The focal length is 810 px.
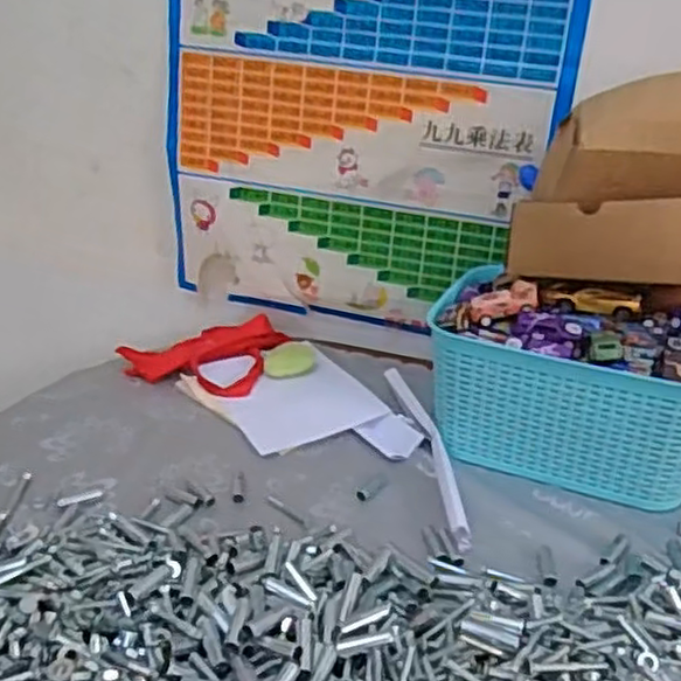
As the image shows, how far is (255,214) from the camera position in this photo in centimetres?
101.4

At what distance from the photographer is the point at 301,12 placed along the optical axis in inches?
35.99

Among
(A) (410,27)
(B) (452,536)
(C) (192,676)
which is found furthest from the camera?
(A) (410,27)

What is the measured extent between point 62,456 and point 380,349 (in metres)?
0.426

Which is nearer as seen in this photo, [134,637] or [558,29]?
[134,637]

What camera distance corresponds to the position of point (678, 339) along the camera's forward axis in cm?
71.0

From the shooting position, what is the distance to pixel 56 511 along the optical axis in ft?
2.366

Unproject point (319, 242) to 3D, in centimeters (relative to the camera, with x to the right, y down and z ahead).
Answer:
(-2.5, -11.8, 99.5)

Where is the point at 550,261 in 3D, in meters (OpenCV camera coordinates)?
(0.199, -0.075, 0.776)

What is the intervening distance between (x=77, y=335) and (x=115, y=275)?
15.7cm

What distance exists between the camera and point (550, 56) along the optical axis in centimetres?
83.4

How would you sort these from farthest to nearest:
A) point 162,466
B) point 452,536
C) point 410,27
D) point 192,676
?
point 410,27 > point 162,466 > point 452,536 > point 192,676

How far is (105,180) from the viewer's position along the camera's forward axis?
1127mm

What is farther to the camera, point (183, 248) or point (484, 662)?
point (183, 248)

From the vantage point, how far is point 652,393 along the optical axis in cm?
69.0

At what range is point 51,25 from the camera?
1061 mm

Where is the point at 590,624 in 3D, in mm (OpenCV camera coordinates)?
(179, 204, 574)

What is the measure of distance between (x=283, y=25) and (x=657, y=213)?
0.471m

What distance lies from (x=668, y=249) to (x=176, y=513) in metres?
0.485

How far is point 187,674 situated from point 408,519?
260 mm

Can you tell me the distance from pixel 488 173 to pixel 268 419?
14.23 inches

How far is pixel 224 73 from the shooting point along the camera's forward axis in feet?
3.186

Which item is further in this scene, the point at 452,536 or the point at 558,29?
the point at 558,29
